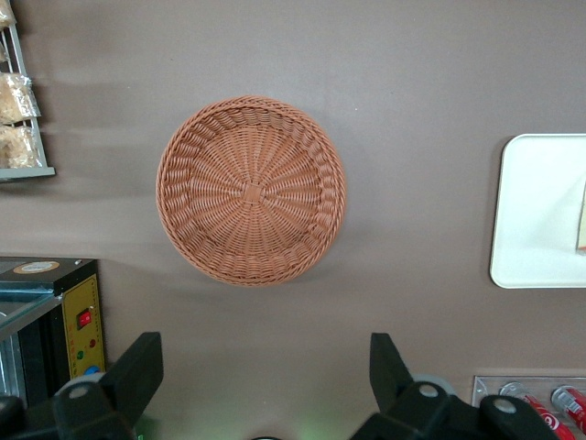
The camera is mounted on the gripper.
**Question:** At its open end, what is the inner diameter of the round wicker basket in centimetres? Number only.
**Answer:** 27

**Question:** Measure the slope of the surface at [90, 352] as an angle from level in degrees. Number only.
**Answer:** 88

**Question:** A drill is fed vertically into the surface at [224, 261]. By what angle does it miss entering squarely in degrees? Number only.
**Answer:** 54

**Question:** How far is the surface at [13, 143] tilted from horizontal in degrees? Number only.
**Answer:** 15

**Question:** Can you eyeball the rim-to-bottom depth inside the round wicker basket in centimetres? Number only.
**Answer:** 5

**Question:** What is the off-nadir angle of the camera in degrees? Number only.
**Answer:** 11

